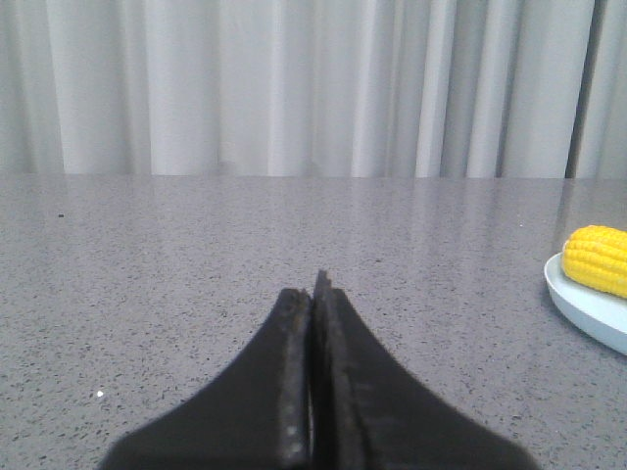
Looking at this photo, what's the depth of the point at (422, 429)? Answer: 6.3 cm
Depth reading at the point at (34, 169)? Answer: 76.7 cm
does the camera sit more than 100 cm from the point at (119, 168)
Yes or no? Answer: no
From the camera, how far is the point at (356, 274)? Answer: 40.3 cm
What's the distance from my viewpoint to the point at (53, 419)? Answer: 23.6 cm
